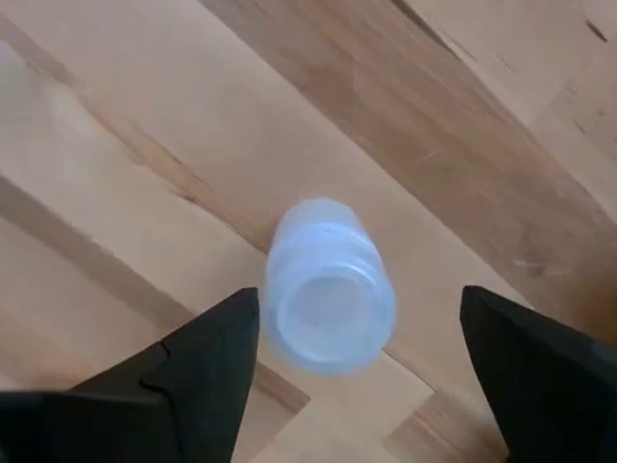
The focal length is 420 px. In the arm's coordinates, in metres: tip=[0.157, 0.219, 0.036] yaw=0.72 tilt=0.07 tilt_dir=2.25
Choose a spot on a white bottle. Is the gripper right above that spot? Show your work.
White bottle: at (328, 288)
Going straight down, the gripper lands at: (367, 301)
Gap right in the image ≈ -0.011 m
Gap up in the image ≈ 0.008 m
Image right, in the arm's axes = (cos(yaw), sin(yaw)) = (cos(0.72), sin(0.72)) = (0.752, 0.659)
Image up, in the arm's axes = (-sin(yaw), cos(yaw)) = (-0.659, 0.752)
Move = gap right × image right + gap up × image up = -0.011 × (0.752, 0.659) + 0.008 × (-0.659, 0.752) = (-0.014, -0.001) m
Target = tip + move = (0.157, 0.219) + (-0.014, -0.001) = (0.143, 0.218) m
Distance to move = √((-0.014)² + (-0.001)²) = 0.014 m
Lined up (within 0.02 m)? 0.014 < 0.02, so yes
